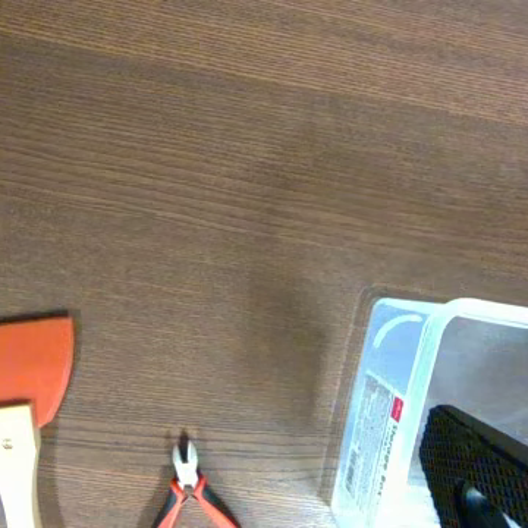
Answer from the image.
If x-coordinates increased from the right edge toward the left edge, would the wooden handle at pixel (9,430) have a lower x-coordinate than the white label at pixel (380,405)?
no
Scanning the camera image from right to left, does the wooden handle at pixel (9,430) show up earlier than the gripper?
no
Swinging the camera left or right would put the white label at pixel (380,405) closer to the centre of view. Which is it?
right
